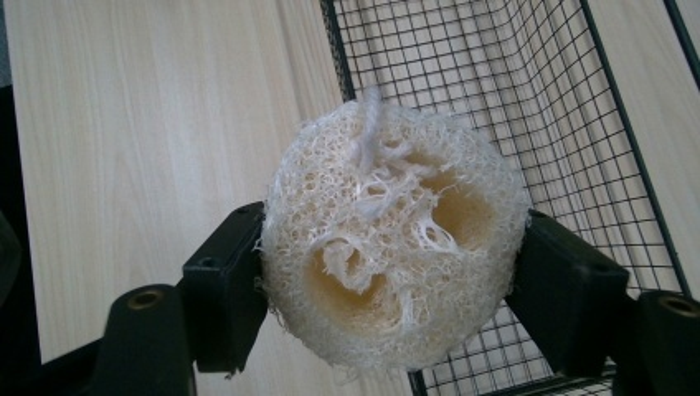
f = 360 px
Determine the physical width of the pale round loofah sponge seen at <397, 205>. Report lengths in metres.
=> 0.05 m
